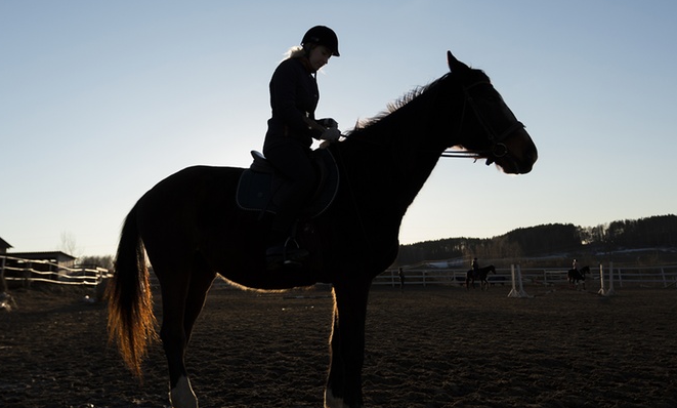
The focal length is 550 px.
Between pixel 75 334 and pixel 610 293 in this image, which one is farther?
pixel 610 293

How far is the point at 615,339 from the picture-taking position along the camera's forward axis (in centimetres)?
844

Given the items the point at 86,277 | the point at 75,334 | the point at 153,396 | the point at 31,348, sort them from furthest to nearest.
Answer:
the point at 86,277, the point at 75,334, the point at 31,348, the point at 153,396

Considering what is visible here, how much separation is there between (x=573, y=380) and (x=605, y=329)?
506 centimetres

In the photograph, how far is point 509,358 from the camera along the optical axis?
6609 mm

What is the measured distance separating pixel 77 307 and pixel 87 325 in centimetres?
688

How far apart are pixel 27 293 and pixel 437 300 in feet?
52.2

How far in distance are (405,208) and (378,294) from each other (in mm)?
22649

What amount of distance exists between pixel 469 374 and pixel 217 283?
1524 inches

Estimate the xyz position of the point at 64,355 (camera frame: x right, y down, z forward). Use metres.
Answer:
(-3.75, 2.06, 7.24)

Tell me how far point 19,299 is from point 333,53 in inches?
737

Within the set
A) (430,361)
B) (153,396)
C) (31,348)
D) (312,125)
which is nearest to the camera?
(312,125)

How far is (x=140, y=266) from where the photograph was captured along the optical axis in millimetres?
4796

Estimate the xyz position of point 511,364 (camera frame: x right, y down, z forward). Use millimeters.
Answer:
(1911, 1778, 6231)

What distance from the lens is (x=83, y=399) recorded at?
187 inches

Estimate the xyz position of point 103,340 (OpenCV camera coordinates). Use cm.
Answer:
(-389, 226, 883)

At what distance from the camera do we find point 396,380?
18.0 ft

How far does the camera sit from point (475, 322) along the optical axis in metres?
11.3

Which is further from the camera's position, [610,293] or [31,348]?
[610,293]

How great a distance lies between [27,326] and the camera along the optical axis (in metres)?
11.1

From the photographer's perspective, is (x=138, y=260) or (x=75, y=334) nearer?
(x=138, y=260)

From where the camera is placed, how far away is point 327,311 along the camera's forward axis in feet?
50.1

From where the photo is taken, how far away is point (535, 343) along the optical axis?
787cm
